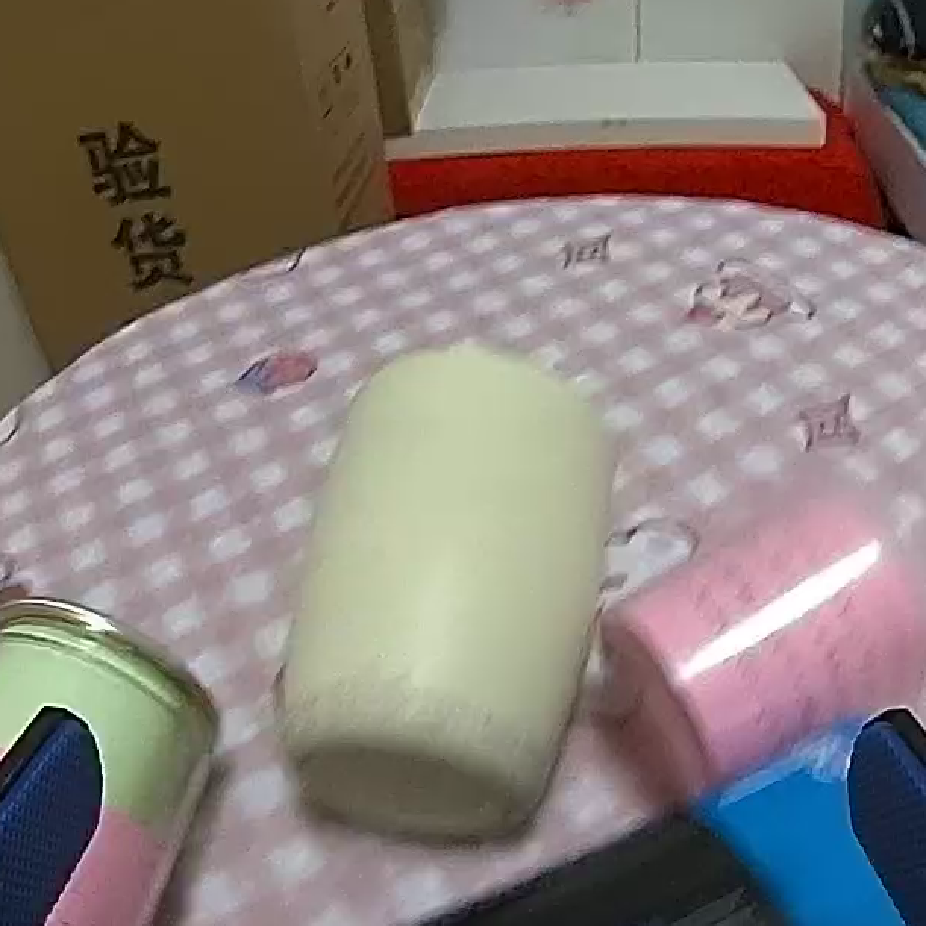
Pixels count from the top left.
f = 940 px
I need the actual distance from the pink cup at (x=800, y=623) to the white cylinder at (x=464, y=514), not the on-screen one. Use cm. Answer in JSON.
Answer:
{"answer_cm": 7.9}
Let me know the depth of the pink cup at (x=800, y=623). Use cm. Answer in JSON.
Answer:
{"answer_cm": 19.4}
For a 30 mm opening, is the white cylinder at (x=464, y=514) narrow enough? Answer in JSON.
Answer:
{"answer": false}
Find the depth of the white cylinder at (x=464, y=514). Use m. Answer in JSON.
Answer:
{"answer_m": 0.209}
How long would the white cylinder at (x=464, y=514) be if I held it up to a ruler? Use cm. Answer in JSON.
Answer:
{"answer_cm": 12.2}
